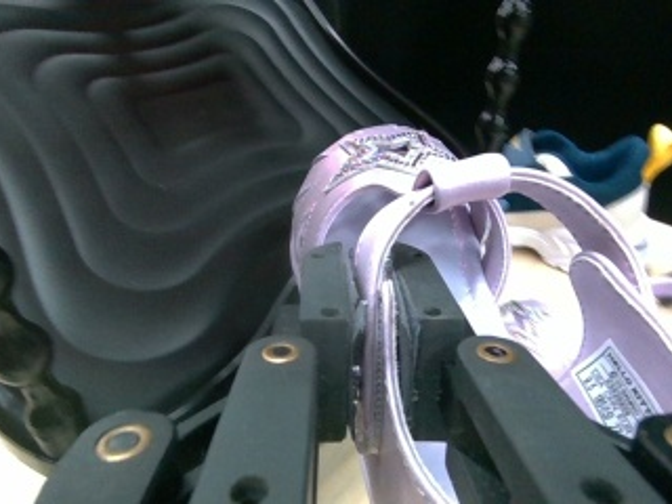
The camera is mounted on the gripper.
The real-world distance between the spot at x=645, y=223 and the spot at x=427, y=400 is approximately 38.0 cm.
The real-world distance between the spot at x=643, y=221 and the spot at x=185, y=232 is approximately 35.5 cm.
The real-world distance between the spot at x=519, y=437 and the spot at x=248, y=164 is approximately 22.2 cm.
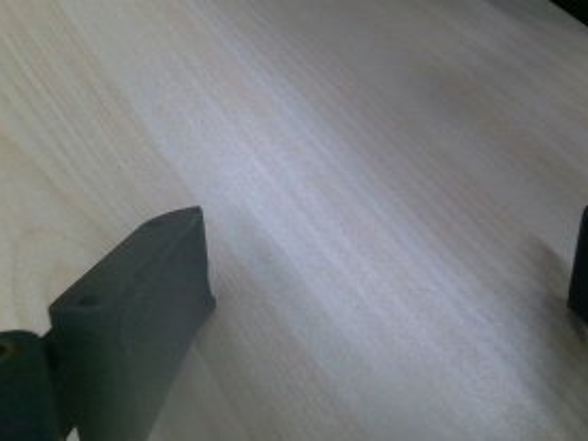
The real-world distance between the spot at x=492, y=108 and the spot at x=358, y=178 is approximately 4.3 cm.
The real-world distance between the spot at x=163, y=249 and the spot at x=373, y=223 is approximately 5.3 cm.
The real-world distance between the spot at x=240, y=140 and the spot at x=356, y=309 is approximately 5.5 cm.
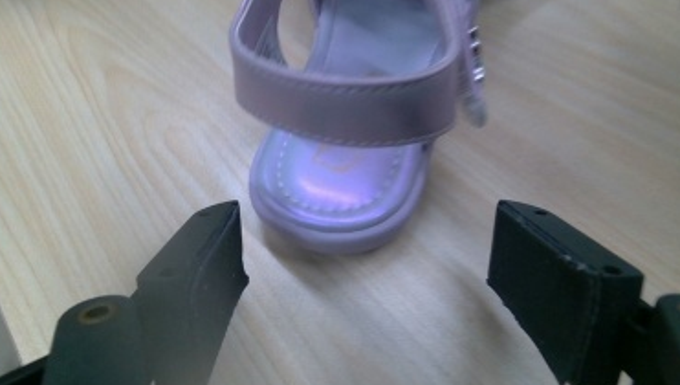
The real-world distance between the spot at x=33, y=259 and the spot at x=668, y=209 is approximately 20.2 cm.
The real-world distance between the spot at x=572, y=363 and the spot at x=132, y=248 is approximately 12.1 cm.
The real-world distance between the spot at x=589, y=50 and the spot at x=594, y=285 is approximately 14.3 cm.
